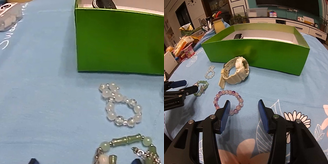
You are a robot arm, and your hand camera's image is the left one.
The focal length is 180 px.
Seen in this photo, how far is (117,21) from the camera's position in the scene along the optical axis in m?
0.145

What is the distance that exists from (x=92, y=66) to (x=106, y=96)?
0.126ft

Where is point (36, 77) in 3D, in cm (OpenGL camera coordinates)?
(-4.9, 0.6, -18.7)

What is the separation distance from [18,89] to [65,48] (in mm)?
83

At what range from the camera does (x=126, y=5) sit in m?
0.323

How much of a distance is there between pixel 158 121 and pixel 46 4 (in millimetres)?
313

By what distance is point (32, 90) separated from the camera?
174 millimetres

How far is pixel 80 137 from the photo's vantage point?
138mm

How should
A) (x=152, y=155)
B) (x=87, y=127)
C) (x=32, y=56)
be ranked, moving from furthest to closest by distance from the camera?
(x=32, y=56) → (x=87, y=127) → (x=152, y=155)

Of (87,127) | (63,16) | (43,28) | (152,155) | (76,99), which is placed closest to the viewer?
(152,155)

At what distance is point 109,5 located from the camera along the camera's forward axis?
0.261 metres

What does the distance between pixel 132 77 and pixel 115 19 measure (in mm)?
71

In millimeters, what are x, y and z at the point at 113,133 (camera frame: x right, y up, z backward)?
(27, -42, -140)

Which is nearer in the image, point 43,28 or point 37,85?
point 37,85

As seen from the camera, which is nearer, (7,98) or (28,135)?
(28,135)

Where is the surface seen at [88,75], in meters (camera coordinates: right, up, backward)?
(0.007, 0.007, -0.188)

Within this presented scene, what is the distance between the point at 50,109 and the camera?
0.158m

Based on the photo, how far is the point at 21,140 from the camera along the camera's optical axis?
0.446ft

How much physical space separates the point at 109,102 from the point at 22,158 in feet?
0.297

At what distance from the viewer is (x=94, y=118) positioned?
15.1cm

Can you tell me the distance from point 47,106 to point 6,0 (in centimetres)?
34.2

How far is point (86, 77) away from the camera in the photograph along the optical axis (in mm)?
186

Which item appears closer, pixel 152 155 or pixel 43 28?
pixel 152 155
